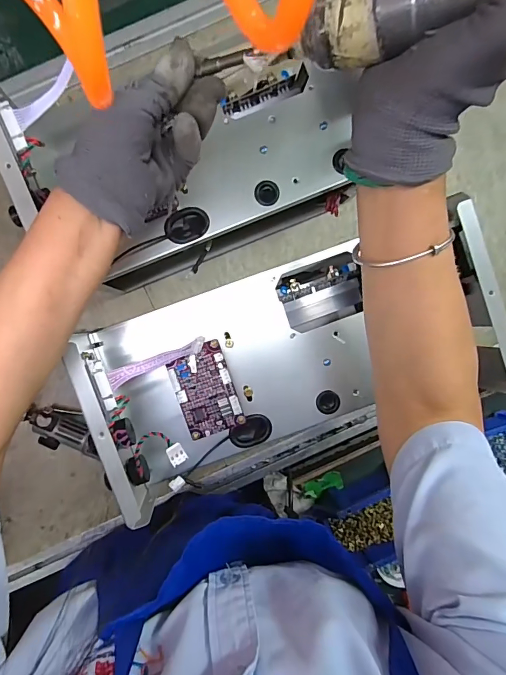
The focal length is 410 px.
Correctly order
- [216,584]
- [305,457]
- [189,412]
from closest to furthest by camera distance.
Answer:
[216,584] → [189,412] → [305,457]

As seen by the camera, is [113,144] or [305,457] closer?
[113,144]

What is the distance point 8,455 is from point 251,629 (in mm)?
516

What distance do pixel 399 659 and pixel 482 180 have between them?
66.3 cm

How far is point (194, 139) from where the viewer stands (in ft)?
0.908

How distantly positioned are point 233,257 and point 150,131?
33.4 cm

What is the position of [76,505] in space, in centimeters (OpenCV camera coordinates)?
(-27.8, 26.5, 61.1)

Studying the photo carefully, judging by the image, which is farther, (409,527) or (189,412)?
(189,412)

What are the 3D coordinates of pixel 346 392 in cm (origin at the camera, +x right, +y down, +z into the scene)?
(10.1, 6.1, 45.9)

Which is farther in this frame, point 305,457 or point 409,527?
point 305,457

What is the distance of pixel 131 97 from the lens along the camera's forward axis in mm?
268

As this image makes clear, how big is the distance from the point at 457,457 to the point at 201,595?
0.620 ft

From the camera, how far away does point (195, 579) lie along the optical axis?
0.893ft

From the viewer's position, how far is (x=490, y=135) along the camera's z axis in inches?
25.61

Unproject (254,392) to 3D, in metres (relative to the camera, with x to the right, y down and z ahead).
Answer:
(0.000, 0.061, 0.447)

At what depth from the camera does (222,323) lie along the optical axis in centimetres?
44.3

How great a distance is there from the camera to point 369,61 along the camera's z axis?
0.764 ft

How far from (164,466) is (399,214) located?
13.75 inches

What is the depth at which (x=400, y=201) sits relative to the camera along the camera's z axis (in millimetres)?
256

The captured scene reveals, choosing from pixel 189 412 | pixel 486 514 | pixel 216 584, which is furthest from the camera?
pixel 189 412

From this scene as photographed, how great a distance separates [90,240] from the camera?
27.0 cm

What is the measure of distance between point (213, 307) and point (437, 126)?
268 mm

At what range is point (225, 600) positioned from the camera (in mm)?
251
